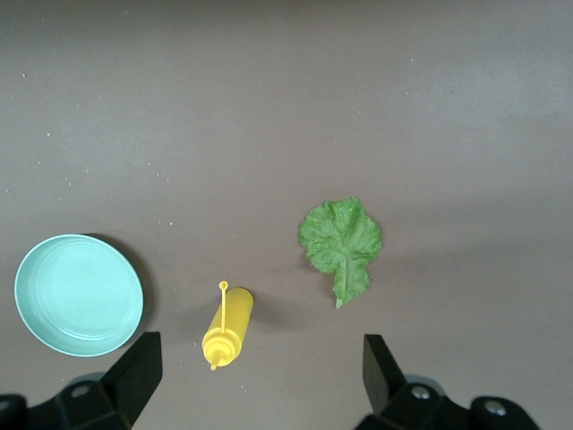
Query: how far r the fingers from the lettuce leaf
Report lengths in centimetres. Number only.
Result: 36.5
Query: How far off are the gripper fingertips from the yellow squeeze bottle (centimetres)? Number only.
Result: 26.2
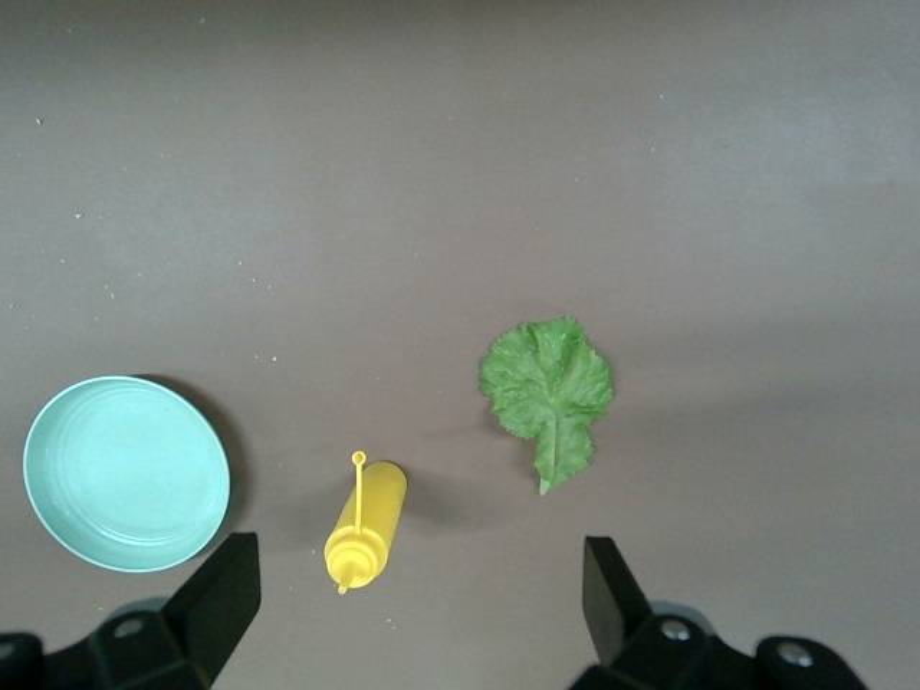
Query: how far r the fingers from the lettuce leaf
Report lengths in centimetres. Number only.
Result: 36.5
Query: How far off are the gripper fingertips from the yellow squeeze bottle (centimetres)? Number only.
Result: 26.2
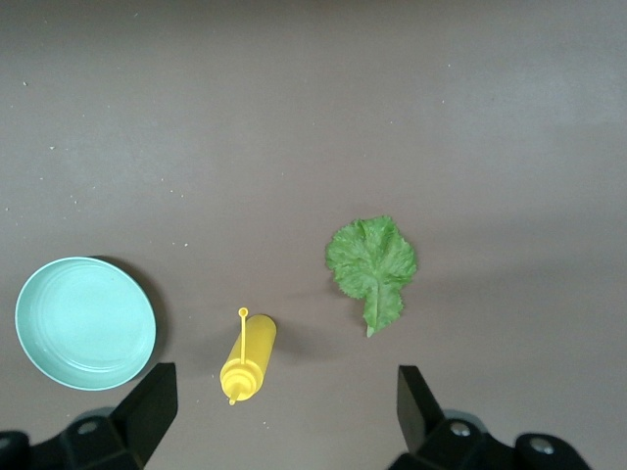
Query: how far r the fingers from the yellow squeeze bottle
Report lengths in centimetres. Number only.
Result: 26.4
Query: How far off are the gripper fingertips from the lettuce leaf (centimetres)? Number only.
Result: 36.5
